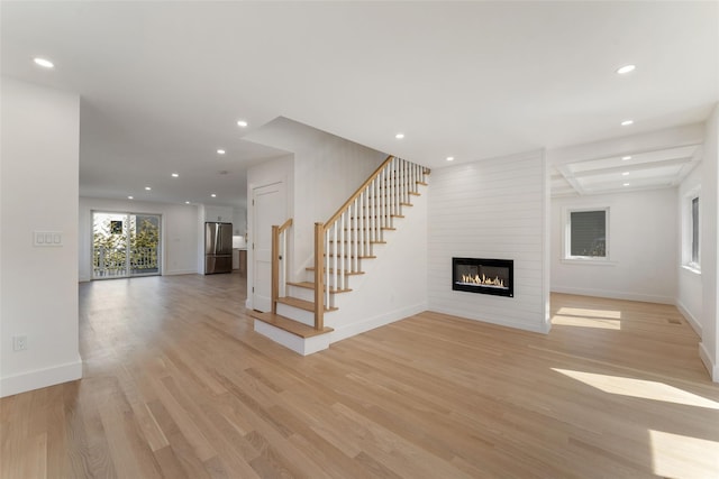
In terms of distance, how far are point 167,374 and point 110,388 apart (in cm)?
41

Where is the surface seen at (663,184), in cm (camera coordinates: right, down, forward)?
(621, -112, 572)

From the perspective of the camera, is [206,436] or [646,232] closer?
[206,436]

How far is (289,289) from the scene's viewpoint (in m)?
4.37

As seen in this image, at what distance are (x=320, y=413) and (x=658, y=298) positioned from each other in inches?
302

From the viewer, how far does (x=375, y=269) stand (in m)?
4.30

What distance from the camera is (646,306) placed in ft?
18.4

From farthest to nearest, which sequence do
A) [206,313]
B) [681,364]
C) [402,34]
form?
[206,313] > [681,364] > [402,34]

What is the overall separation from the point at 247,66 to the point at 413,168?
3480mm

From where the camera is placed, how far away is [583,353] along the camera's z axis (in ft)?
10.8

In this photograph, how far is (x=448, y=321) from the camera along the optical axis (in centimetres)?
461

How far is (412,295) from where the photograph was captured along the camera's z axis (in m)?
5.02

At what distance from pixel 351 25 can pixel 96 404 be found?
3361 mm

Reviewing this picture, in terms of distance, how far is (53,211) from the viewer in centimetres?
255

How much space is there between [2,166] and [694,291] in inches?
340

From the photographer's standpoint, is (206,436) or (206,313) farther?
(206,313)

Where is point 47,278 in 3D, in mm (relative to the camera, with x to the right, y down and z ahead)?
(-2790, 352, 2508)

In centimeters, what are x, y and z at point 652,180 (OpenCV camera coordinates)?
(561, -114, 538)

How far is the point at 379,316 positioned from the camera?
4.30 meters

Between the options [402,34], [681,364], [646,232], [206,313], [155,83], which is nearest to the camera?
[402,34]

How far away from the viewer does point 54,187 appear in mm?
2553

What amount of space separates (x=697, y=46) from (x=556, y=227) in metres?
6.20

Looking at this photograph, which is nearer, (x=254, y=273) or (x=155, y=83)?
(x=155, y=83)
